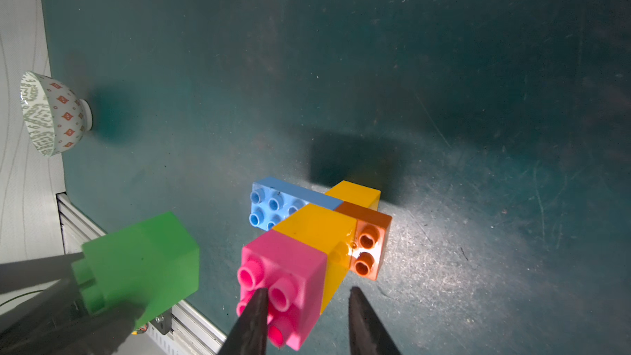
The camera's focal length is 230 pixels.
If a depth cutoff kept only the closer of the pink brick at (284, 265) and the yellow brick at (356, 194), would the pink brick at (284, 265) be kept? Yes.
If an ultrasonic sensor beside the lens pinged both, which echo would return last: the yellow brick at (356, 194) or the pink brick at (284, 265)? The yellow brick.
